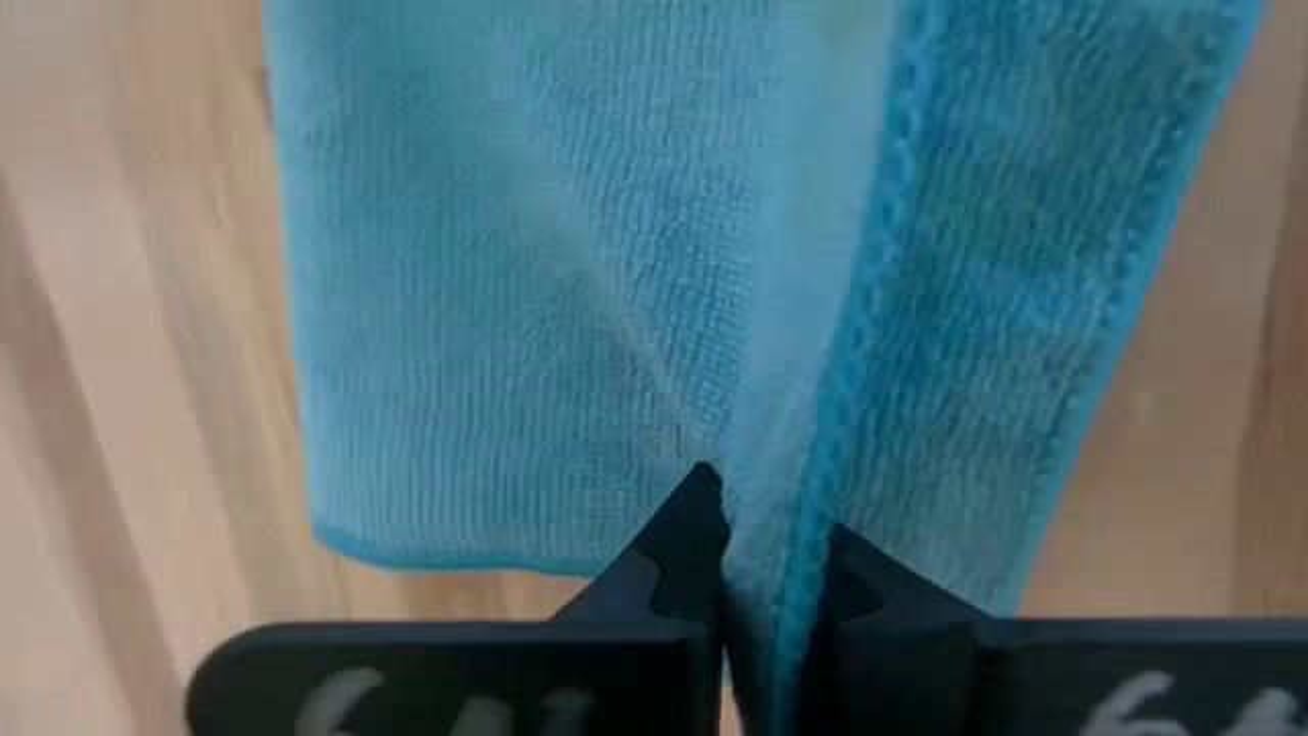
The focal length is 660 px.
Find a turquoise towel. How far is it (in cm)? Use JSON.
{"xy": [511, 307], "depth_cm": 12.6}
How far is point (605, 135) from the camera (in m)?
0.110
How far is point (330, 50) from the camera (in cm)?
11.8
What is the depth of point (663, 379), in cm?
11.9
